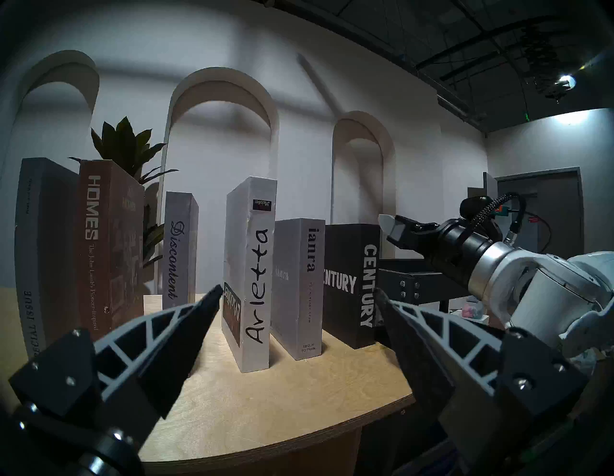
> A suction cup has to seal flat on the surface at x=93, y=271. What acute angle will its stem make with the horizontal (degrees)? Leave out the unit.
4
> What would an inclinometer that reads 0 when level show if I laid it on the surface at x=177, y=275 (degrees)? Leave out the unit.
89
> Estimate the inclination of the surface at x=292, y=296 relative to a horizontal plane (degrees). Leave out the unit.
89
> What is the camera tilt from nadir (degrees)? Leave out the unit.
88
